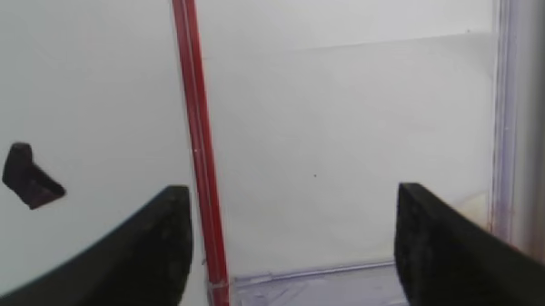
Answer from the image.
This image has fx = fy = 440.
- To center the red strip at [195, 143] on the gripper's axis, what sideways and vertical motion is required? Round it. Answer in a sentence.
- The gripper should go 5 cm to the left and 3 cm down.
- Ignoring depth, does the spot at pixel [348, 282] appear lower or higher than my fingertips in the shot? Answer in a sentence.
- The spot at pixel [348, 282] is lower in the shot.
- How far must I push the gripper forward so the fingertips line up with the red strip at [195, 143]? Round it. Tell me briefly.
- 11 cm along the approach axis.
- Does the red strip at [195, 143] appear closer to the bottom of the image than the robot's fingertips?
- No.
